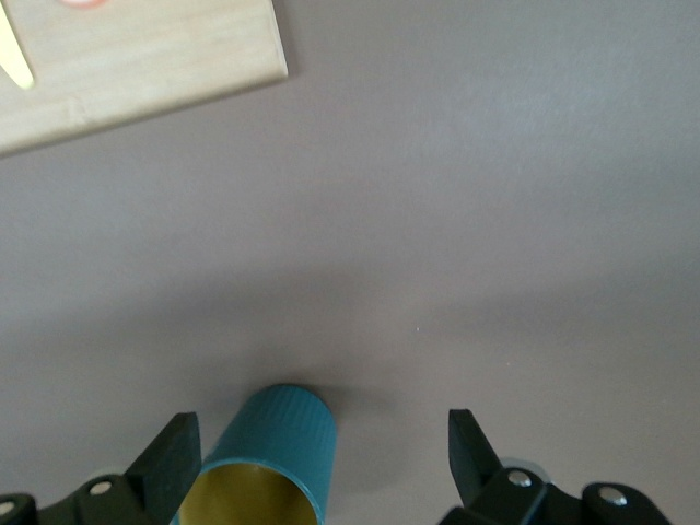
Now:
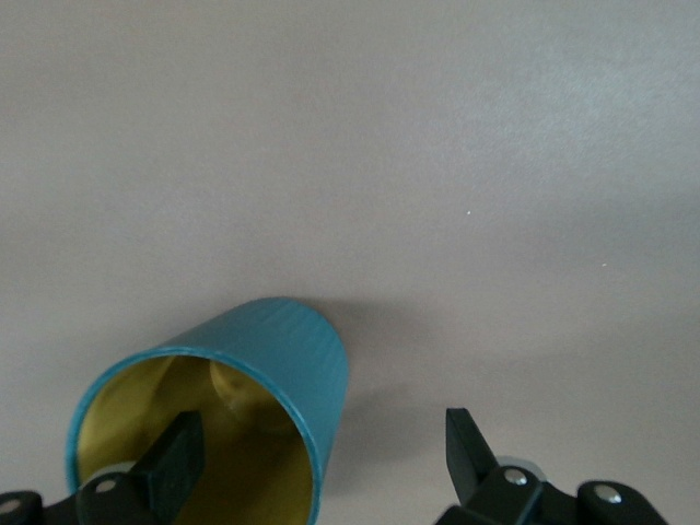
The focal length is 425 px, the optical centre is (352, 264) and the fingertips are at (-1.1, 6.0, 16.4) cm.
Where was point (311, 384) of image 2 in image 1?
[307, 454]
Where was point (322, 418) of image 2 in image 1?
[319, 476]
